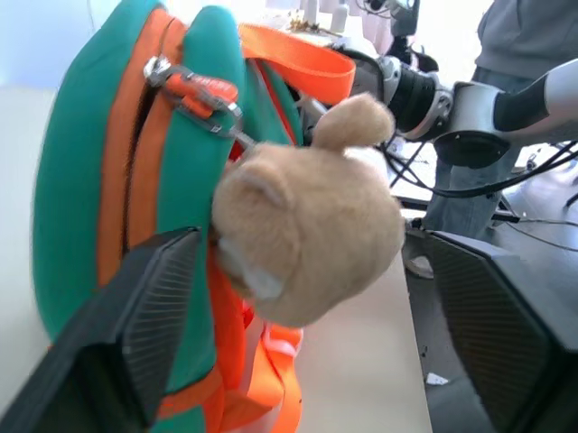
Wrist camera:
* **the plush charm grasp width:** 0.067 metres.
